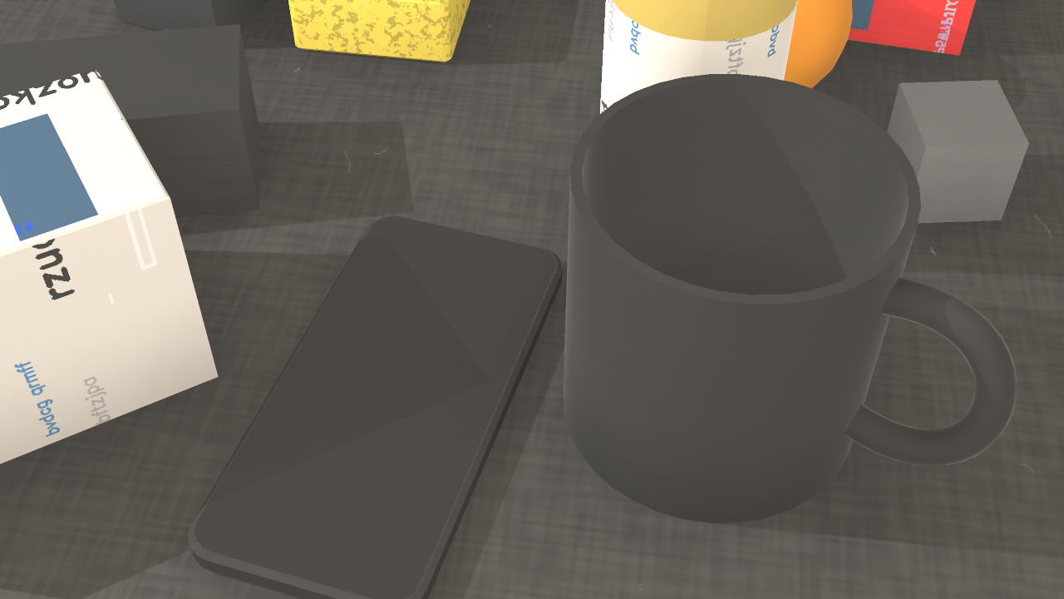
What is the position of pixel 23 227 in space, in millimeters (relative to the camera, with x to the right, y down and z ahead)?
(-131, -19, 332)

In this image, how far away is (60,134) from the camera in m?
0.358

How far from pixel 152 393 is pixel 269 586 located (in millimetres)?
78

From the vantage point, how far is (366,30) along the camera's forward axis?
1.637 feet

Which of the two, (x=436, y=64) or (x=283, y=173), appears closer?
(x=283, y=173)

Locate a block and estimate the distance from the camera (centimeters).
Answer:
[959,147], 42.0 centimeters

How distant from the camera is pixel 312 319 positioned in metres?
0.403

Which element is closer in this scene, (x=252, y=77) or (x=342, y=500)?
(x=342, y=500)

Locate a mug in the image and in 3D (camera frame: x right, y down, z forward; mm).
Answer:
[742,364], at (51, 16, 310)

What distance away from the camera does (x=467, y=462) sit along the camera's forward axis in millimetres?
363

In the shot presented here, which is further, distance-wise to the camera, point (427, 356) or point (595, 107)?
point (595, 107)

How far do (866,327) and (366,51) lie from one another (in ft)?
0.860

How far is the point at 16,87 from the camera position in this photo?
1.390 ft

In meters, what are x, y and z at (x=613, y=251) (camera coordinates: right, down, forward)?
(0.019, -0.011, 0.306)

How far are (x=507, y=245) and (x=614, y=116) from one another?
0.300 feet

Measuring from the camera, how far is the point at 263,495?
0.355m

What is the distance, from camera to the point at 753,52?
1.219 ft

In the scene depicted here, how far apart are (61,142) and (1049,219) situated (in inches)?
12.68

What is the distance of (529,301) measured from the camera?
0.406 m
